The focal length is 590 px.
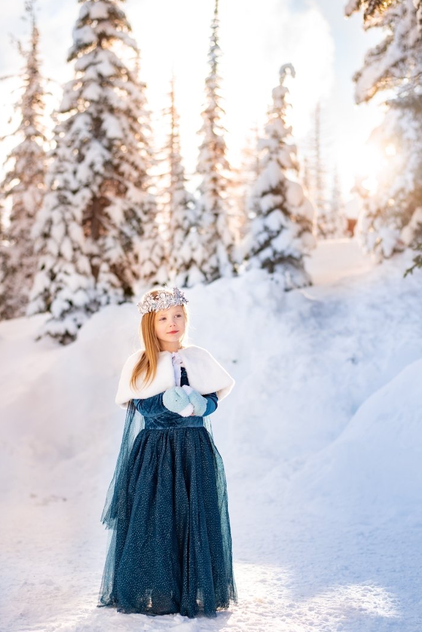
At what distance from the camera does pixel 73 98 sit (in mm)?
17715

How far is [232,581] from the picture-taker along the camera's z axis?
4.48m

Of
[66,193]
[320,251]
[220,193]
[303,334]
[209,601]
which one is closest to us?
[209,601]

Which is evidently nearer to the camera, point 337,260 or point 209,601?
point 209,601

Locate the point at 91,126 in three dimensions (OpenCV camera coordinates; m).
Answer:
(-3.62, -5.72, 17.82)

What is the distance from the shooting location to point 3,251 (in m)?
24.8

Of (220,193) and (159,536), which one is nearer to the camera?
(159,536)

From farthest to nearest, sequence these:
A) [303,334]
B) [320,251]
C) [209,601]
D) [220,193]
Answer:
[320,251], [220,193], [303,334], [209,601]

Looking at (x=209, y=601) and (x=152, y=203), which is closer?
(x=209, y=601)

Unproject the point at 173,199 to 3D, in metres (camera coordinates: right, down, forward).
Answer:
(-1.62, -5.02, 25.47)

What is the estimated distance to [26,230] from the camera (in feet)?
82.0

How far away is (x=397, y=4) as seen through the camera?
15.2 meters

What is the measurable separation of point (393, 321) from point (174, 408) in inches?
402

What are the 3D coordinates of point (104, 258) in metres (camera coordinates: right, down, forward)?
(-3.18, -1.70, 17.48)

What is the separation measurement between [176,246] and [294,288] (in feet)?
31.9

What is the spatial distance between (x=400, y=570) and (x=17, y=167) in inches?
918

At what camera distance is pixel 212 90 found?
77.7 ft

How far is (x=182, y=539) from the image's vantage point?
4.36 meters

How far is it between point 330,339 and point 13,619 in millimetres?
10143

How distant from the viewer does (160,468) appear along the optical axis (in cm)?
442

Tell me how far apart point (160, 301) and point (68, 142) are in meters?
14.4

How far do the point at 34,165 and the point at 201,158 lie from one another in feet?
24.1

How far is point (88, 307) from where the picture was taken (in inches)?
672
